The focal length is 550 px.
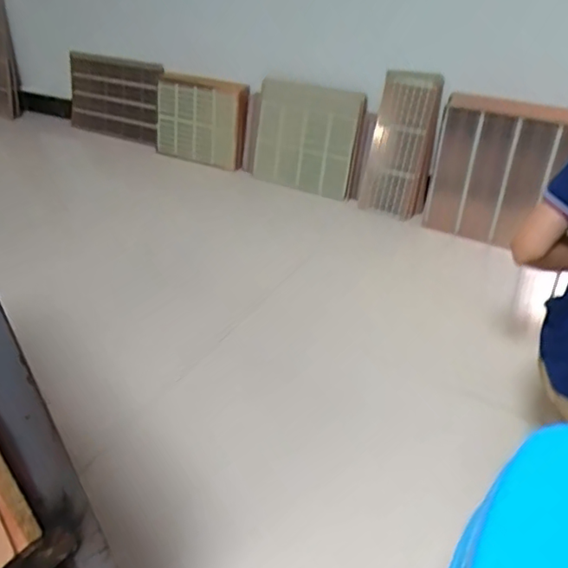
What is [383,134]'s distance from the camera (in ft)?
4.950

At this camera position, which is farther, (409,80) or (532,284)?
(409,80)

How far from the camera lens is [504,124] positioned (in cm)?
129.9

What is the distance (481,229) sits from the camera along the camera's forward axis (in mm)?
1443

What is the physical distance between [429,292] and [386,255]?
188 mm

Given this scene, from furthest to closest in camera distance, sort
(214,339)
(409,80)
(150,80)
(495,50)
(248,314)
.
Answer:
1. (495,50)
2. (150,80)
3. (409,80)
4. (248,314)
5. (214,339)

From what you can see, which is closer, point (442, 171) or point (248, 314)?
point (248, 314)

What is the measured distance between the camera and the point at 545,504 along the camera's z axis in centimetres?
40.7

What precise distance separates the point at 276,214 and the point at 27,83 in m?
0.776

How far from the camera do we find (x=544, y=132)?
4.281 feet

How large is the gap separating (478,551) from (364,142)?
1.309m

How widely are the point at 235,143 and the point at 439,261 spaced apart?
0.731 metres

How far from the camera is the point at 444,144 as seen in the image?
1.400 m

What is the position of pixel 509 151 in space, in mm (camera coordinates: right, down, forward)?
(539, -318, 1323)

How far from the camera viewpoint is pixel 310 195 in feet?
5.430

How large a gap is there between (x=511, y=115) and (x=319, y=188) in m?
0.568

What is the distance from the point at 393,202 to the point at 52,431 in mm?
1273

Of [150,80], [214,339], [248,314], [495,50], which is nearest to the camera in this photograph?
[214,339]

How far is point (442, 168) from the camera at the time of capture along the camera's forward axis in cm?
144.2

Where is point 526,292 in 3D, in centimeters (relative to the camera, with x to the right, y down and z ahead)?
(54.1, 1.8, 123.7)

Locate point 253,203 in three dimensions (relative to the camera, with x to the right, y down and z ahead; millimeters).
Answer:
(-94, -246, 1698)

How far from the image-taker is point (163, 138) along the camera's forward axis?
5.477ft

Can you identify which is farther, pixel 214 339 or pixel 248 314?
pixel 248 314
